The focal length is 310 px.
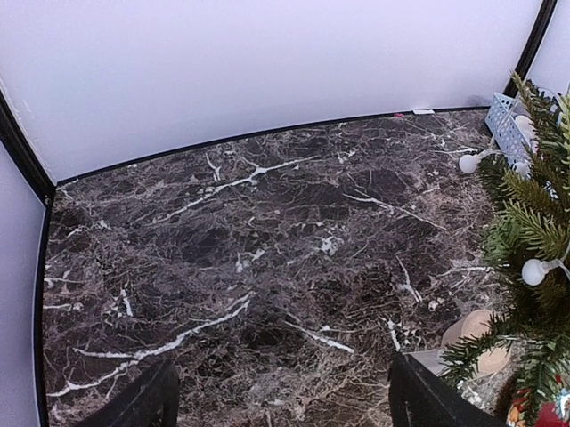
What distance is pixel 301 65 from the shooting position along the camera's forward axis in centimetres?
48.2

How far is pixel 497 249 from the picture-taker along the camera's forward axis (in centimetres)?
14.7

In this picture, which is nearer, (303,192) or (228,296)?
(228,296)

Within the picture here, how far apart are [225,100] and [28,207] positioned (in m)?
0.40

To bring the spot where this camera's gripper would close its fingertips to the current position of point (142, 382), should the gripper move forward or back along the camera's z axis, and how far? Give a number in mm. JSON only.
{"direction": "back", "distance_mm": 19}

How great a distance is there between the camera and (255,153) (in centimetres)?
49.6

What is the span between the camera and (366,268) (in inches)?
14.75

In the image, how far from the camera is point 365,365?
0.978ft

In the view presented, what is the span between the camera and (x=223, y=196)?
1.439 ft

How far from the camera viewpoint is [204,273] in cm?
36.2

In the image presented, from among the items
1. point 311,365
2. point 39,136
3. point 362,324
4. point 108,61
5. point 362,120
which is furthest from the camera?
point 362,120

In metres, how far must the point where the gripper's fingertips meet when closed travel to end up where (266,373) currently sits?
0.23

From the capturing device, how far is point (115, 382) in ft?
0.88

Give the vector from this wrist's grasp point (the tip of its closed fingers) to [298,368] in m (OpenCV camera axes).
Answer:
(0.020, 0.110, 0.204)

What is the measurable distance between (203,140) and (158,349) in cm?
37.1

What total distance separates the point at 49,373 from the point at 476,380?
0.52 meters

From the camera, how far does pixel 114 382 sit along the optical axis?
0.27m

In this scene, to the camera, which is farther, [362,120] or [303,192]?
[362,120]

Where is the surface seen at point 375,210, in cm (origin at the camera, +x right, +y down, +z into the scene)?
(14.3, -0.6, 43.3)

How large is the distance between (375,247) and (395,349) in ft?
0.46

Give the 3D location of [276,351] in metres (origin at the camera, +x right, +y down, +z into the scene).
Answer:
(-0.001, 0.148, 0.307)

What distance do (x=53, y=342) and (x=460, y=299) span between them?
1.725ft

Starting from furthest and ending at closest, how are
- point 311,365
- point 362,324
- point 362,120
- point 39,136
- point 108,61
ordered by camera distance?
1. point 362,120
2. point 39,136
3. point 108,61
4. point 362,324
5. point 311,365

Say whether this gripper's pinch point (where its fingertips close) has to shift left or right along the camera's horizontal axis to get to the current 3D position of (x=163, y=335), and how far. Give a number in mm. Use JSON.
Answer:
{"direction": "left", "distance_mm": 131}

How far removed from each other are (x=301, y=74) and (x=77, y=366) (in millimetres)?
552

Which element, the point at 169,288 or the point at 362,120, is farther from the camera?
the point at 362,120

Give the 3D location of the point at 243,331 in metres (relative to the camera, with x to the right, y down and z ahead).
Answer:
(-0.038, 0.129, 0.320)
